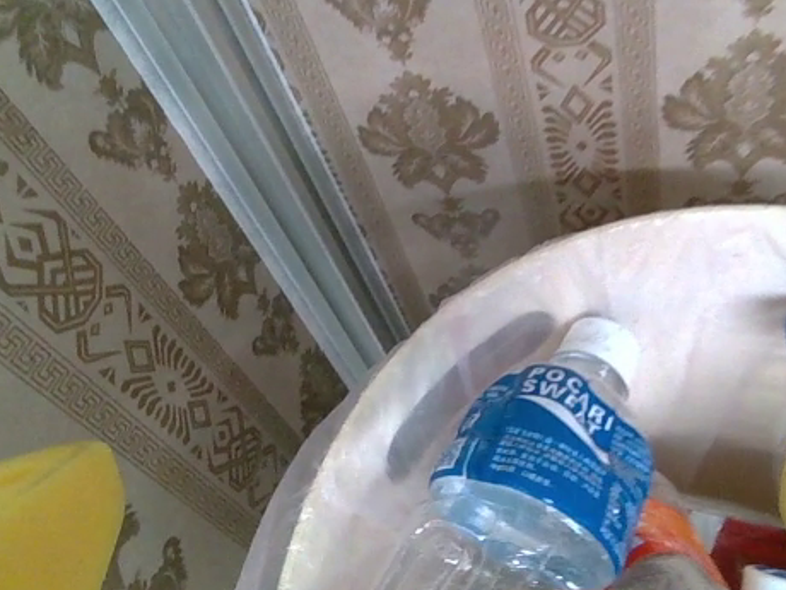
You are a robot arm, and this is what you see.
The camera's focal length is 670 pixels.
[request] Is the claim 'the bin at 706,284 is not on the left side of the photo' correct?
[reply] yes
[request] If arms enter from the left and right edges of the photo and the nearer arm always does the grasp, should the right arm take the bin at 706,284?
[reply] yes
